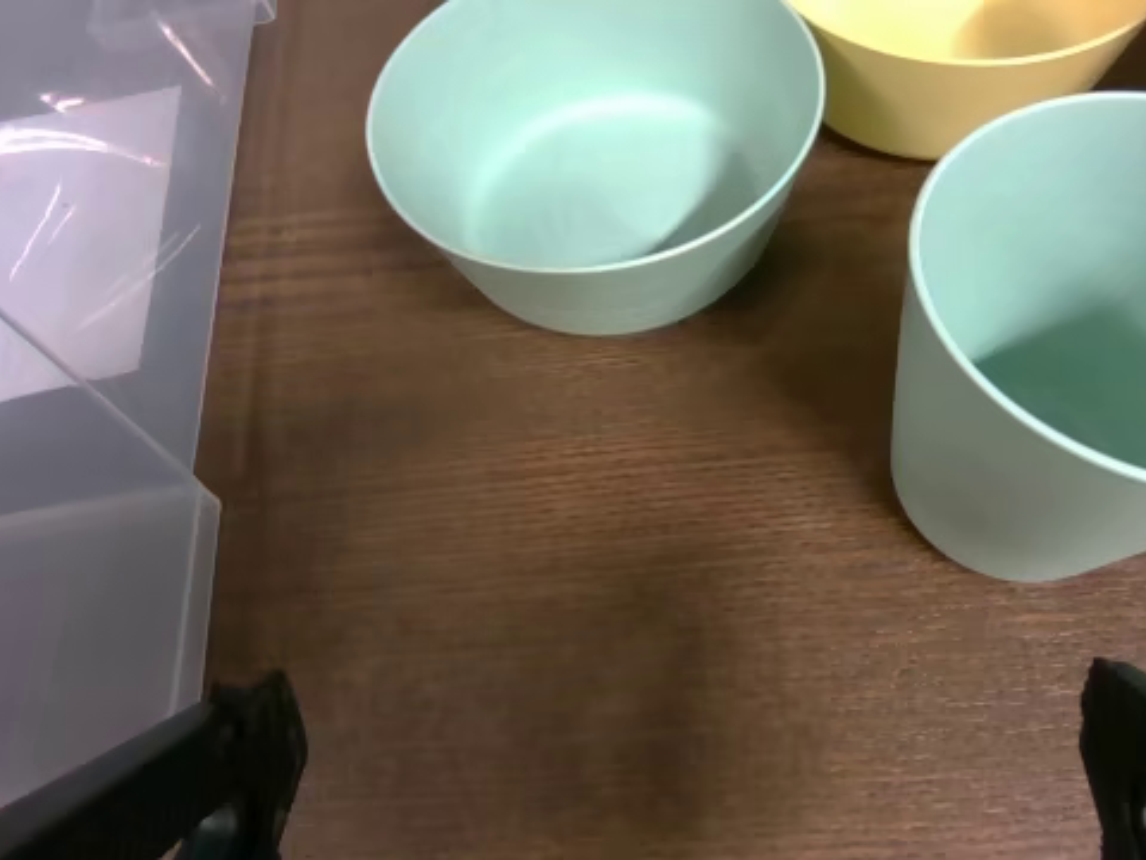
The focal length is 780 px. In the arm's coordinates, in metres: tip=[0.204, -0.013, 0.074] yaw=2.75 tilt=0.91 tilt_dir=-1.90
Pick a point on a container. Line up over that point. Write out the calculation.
Container: pixel (48, 469)
Spot straight below the gripper: (700, 763)
Gap right in the picture ≈ -0.135 m
Gap up in the picture ≈ 0.052 m
Picture right, in the arm's axes = (cos(yaw), sin(yaw)) = (cos(2.75), sin(2.75)) = (-0.924, 0.382)
Picture up, in the arm's axes = (-sin(yaw), cos(yaw)) = (-0.382, -0.924)
Move = gap right × picture right + gap up × picture up = -0.135 × (-0.924, 0.382) + 0.052 × (-0.382, -0.924) = (0.105, -0.100) m
Goal = tip + move = (0.204, -0.013) + (0.105, -0.100) = (0.309, -0.113) m
Length of the move = √(0.105² + (-0.100)²) = 0.145 m
Already lined up (within 0.02 m)? 0.145 ≥ 0.02, so no
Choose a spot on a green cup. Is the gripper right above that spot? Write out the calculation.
Green cup: pixel (590, 127)
Spot straight below the gripper: (700, 763)
Gap right in the picture ≈ -0.034 m
Gap up in the picture ≈ 0.190 m
Picture right, in the arm's axes = (cos(yaw), sin(yaw)) = (cos(2.75), sin(2.75)) = (-0.924, 0.382)
Picture up, in the arm's axes = (-sin(yaw), cos(yaw)) = (-0.382, -0.924)
Move = gap right × picture right + gap up × picture up = -0.034 × (-0.924, 0.382) + 0.190 × (-0.382, -0.924) = (-0.041, -0.189) m
Goal = tip + move = (0.204, -0.013) + (-0.041, -0.189) = (0.163, -0.202) m
Length of the move = √((-0.041)² + (-0.189)²) = 0.193 m
Lined up (within 0.02 m)? 0.193 ≥ 0.02, so no
